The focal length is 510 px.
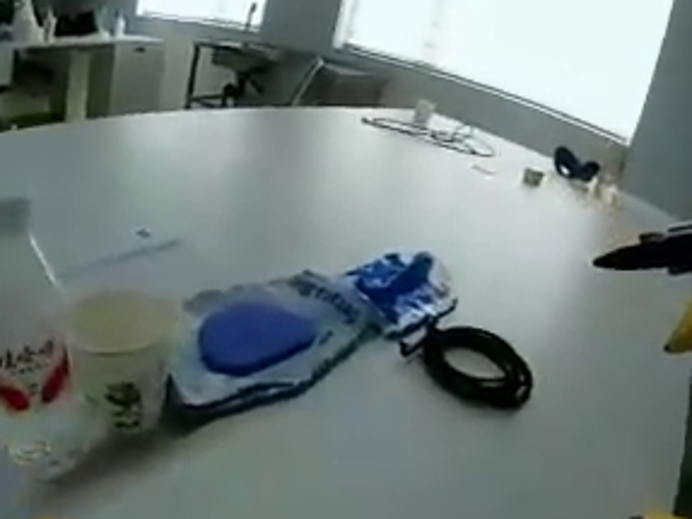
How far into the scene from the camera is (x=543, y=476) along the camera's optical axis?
34.6 centimetres

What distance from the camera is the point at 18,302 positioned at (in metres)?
0.204

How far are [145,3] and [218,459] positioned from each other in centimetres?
478.6

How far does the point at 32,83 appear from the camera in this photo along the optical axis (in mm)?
4208

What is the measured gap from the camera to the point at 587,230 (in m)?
1.013

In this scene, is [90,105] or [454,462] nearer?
[454,462]

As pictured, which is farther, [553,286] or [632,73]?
[632,73]

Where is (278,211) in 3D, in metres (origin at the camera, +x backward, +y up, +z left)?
(-0.704, 0.068, 0.094)

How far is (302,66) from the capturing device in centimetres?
162.8

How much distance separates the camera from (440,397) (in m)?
0.415

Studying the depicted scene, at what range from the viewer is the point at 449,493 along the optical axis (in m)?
0.317

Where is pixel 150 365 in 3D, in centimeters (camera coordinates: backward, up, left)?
(-27.8, -6.1, 11.5)

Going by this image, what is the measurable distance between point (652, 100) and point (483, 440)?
6.948ft

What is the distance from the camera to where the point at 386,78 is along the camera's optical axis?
8.953 feet

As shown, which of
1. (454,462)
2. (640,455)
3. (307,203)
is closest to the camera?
(454,462)

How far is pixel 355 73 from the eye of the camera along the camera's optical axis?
8.467ft

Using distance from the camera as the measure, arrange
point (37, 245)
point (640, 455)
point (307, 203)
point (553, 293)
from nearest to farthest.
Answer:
point (640, 455) < point (37, 245) < point (553, 293) < point (307, 203)

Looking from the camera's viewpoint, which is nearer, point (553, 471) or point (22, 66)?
point (553, 471)

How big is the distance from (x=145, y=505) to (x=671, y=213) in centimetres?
230.6

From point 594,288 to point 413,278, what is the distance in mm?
355

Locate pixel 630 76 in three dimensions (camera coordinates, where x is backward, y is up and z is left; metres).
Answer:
(-1.972, 0.877, -1.299)

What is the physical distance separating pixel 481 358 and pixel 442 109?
2.308 m

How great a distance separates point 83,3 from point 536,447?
19.686 ft
